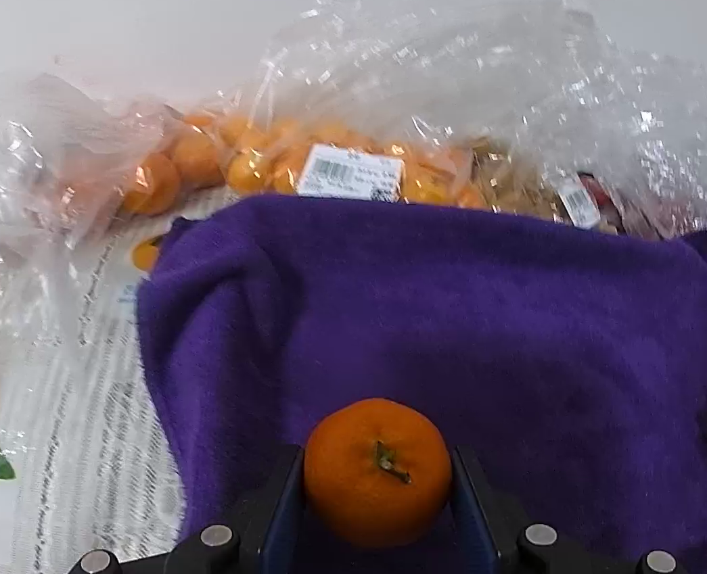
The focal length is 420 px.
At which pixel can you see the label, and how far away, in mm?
[350,171], 244 mm

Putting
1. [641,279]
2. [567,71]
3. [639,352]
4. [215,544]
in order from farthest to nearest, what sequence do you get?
[567,71] > [641,279] > [639,352] > [215,544]

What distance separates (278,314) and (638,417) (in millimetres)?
182

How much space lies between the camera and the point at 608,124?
262 millimetres

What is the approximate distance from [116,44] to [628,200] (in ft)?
1.343

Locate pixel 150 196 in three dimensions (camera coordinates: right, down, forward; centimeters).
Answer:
(-11.9, -5.7, 22.2)

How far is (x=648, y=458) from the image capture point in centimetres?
15.0

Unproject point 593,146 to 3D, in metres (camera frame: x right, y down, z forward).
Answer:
(0.175, -0.112, 0.261)

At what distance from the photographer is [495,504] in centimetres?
7.6

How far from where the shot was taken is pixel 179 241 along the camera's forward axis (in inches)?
6.63

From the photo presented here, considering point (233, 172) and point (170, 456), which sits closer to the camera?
point (170, 456)

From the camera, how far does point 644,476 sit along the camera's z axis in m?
0.143

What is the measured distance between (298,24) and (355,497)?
0.918 feet

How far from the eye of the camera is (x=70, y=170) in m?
0.177

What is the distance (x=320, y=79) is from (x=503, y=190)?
5.55 inches

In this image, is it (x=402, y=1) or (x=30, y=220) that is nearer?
(x=30, y=220)

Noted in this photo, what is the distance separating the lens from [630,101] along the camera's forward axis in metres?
0.254

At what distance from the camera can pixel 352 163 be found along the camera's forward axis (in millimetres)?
245
